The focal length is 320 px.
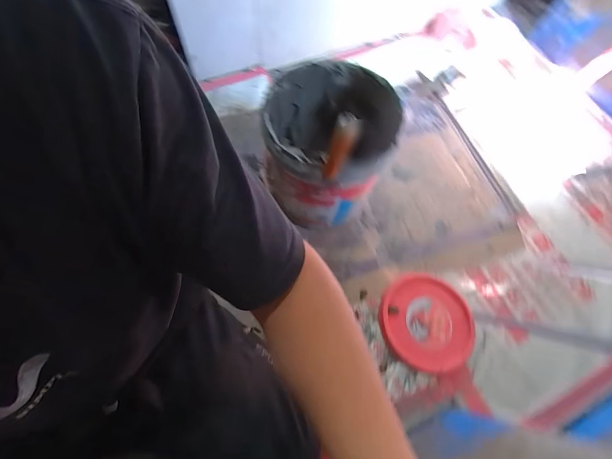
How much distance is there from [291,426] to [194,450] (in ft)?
0.48

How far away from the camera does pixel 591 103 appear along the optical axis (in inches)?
46.37

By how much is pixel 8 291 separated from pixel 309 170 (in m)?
0.54

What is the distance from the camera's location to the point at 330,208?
0.83m

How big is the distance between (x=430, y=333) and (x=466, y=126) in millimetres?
805

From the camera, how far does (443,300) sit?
883 mm

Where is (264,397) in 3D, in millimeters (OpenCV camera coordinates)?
(-65, 263, 502)

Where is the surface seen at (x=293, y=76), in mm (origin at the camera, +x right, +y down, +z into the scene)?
(-30, -358, 747)

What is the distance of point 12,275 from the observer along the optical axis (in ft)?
0.59

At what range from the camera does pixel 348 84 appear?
0.78 m

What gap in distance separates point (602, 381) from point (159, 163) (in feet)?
3.71

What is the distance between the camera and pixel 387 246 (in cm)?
95.3

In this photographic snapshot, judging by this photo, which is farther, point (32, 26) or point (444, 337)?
point (444, 337)

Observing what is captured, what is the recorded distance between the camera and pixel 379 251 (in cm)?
94.2

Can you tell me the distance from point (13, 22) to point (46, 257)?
118 millimetres

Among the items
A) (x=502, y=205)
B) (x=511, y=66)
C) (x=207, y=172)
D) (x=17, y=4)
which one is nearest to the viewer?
(x=17, y=4)

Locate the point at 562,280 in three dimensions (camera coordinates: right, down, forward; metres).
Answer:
(0.734, 0.144, 0.916)

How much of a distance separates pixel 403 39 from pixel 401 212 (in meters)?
0.75

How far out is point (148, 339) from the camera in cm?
36.9

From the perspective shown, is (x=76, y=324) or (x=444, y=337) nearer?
(x=76, y=324)

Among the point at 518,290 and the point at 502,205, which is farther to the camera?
the point at 502,205

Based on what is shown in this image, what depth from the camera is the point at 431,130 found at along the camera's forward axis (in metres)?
1.17

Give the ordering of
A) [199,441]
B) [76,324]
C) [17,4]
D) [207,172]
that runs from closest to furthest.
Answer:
[17,4] → [207,172] → [76,324] → [199,441]
